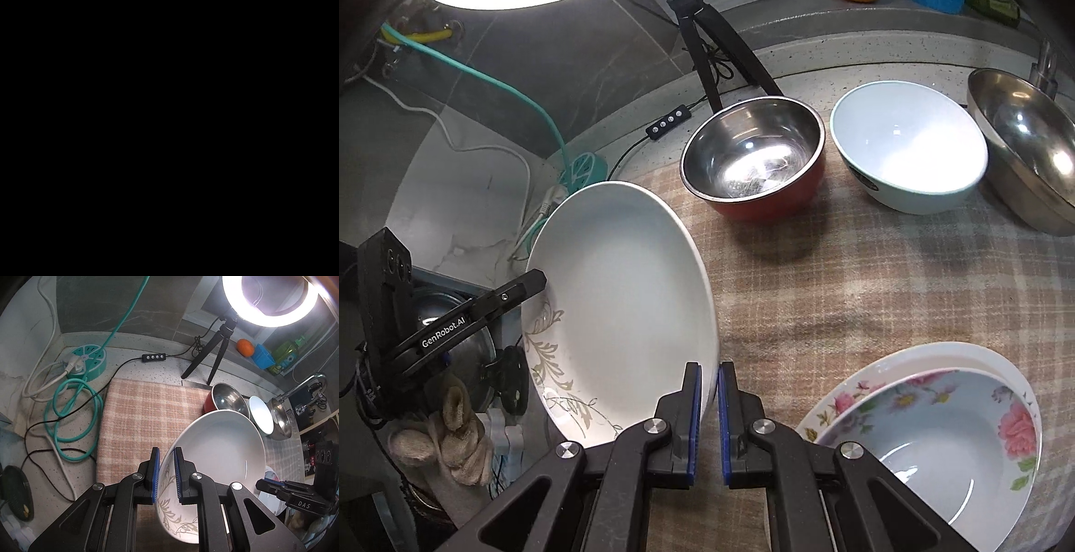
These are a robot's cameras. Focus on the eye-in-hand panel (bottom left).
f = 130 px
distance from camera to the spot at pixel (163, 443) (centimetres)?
22.2 centimetres.
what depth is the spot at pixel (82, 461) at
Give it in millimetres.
192 millimetres.
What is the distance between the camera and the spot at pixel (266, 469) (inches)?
9.7 inches.
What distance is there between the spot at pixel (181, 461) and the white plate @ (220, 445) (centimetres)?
9.1 centimetres.
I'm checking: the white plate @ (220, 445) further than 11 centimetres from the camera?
Yes.
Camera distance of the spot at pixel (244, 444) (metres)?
0.170 metres.
